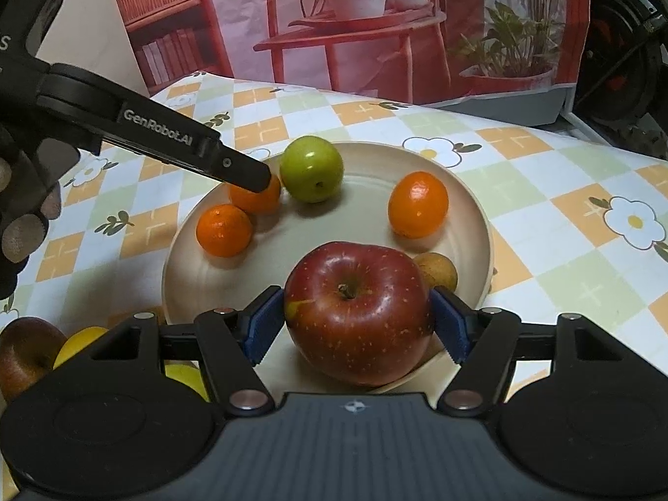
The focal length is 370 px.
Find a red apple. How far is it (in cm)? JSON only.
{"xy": [358, 312], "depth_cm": 11.7}
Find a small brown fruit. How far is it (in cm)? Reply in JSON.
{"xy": [437, 271], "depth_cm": 18.1}
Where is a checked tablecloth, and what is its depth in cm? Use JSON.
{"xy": [603, 273], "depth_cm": 19.0}
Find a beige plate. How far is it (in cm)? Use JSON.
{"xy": [475, 219], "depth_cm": 20.8}
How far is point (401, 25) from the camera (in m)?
0.80
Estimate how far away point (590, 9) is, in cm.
87.8
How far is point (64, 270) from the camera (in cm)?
24.7
